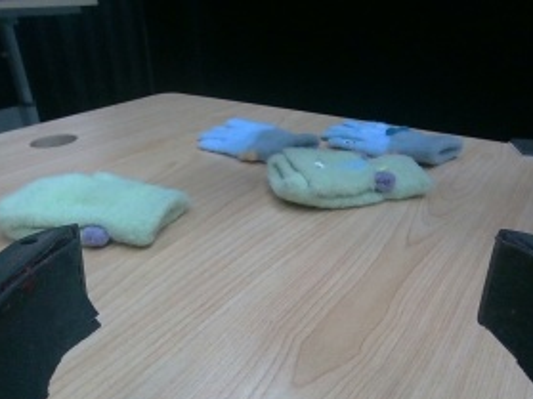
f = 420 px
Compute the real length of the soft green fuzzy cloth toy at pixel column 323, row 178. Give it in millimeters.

121

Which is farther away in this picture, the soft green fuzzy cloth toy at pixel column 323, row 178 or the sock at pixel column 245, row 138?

sock

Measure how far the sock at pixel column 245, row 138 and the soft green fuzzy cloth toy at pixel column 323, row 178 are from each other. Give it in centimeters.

14.5

